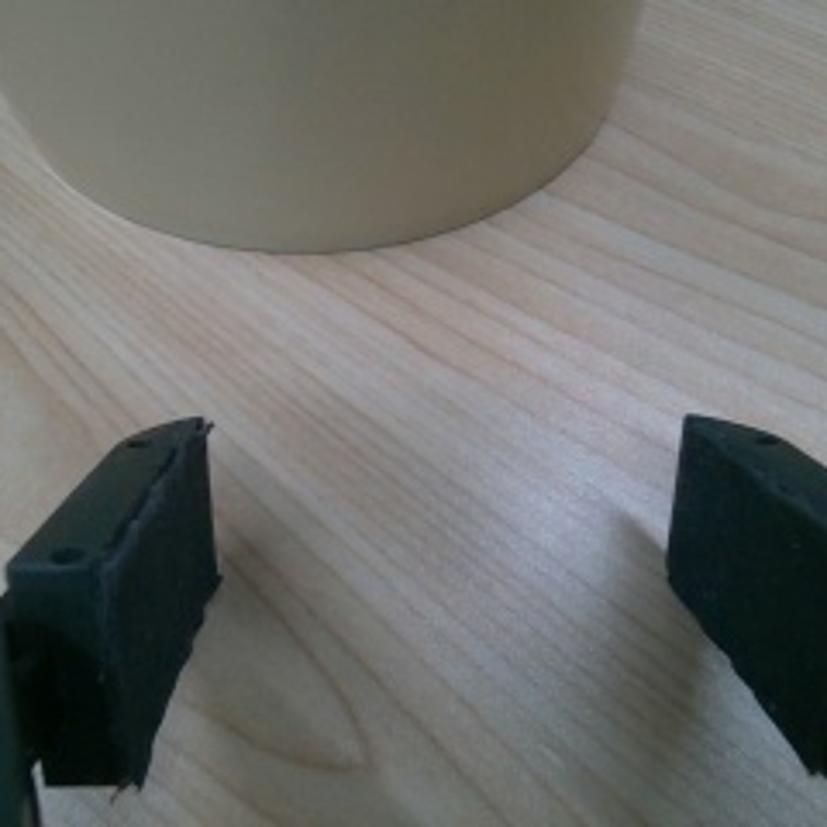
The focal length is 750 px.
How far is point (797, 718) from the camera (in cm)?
7.1
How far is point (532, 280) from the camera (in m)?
0.132
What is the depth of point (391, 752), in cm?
9.3
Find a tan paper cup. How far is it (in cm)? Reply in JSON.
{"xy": [267, 125], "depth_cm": 11.2}
